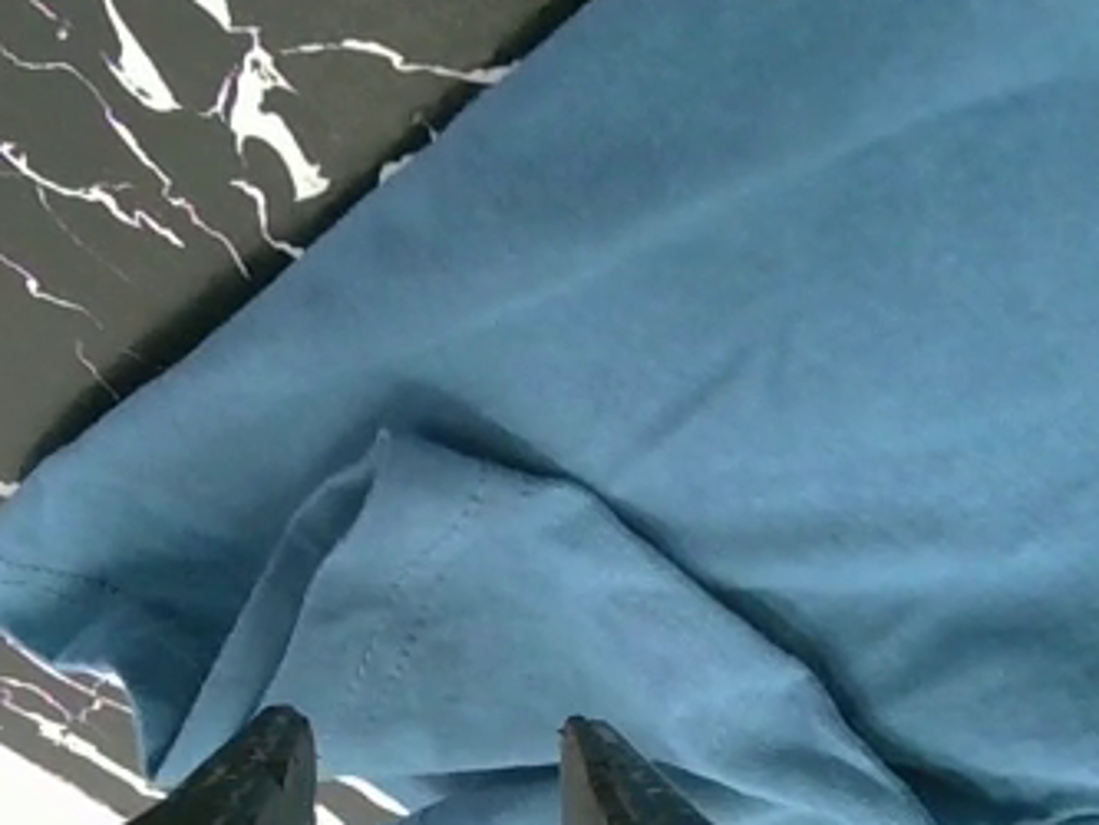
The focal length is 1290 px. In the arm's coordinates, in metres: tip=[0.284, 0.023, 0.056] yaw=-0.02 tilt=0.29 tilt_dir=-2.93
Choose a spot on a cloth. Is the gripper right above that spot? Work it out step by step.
Cloth: pixel (922, 384)
Where the gripper would land: (525, 487)
Error right in the image ≈ 0.043 m
Error up in the image ≈ 0.028 m
Image right, in the arm's axes = (cos(yaw), sin(yaw)) = (cos(-0.02), sin(-0.02)) = (1.000, -0.020)
Image up, in the arm's axes = (-sin(yaw), cos(yaw)) = (0.020, 1.000)
Move = error right × image right + error up × image up = 0.043 × (1.000, -0.020) + 0.028 × (0.020, 1.000) = (0.044, 0.027) m
New position = tip + move = (0.284, 0.023) + (0.044, 0.027) = (0.328, 0.050) m
Distance to move = √(0.044² + 0.027²) = 0.052 m
Lined up (within 0.02 m)? 0.052 ≥ 0.02, so no
